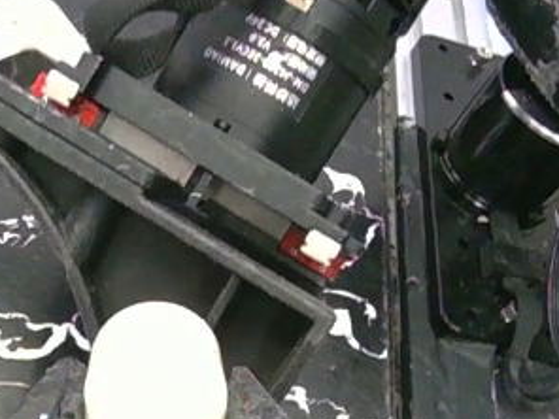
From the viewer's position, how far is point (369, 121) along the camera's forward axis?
443 millimetres

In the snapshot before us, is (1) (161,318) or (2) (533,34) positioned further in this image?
(2) (533,34)

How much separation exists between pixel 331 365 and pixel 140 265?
16.1 cm

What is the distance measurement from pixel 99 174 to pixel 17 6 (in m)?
0.08

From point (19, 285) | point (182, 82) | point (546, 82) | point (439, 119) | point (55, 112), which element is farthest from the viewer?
point (439, 119)

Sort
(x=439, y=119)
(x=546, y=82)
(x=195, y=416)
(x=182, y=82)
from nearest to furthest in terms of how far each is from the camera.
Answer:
(x=195, y=416) → (x=182, y=82) → (x=546, y=82) → (x=439, y=119)

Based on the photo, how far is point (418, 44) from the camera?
1.595 feet

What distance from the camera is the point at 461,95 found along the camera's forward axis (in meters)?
0.47

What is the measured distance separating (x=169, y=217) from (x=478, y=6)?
0.41m

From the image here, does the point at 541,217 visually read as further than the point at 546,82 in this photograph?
Yes

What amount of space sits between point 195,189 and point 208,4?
0.180 feet

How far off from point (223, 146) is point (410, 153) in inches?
9.44

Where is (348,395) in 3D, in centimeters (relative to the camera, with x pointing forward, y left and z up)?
(33.5, -2.8, -7.6)

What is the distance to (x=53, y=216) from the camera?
7.62 inches

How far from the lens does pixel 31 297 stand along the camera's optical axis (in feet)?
1.02

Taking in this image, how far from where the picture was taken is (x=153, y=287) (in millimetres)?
198

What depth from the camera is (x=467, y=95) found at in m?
0.48

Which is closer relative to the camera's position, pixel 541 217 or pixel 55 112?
pixel 55 112

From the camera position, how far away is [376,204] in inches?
16.03

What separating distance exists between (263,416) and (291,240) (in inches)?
4.10

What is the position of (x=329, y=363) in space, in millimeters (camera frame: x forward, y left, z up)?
(341, -20, -64)

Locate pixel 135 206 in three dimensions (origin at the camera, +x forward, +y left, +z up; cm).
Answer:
(18.6, 3.3, 0.1)

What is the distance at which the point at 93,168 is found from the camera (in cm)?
18.6
